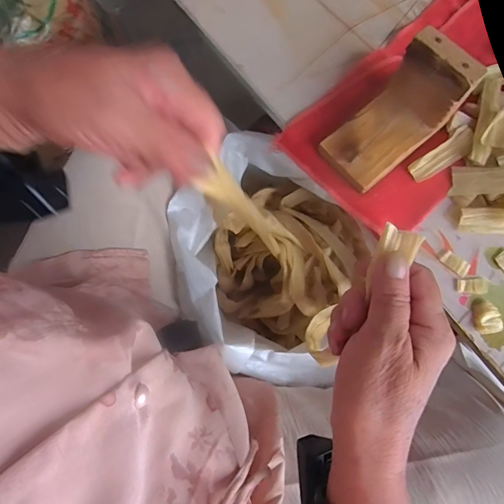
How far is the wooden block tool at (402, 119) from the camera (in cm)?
31.3
